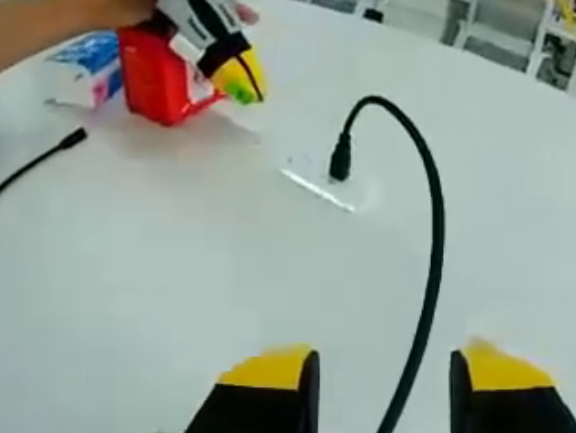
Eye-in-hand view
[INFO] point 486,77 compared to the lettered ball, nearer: no lettered ball in view
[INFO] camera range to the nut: can't see any nut
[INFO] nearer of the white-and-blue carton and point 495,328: point 495,328
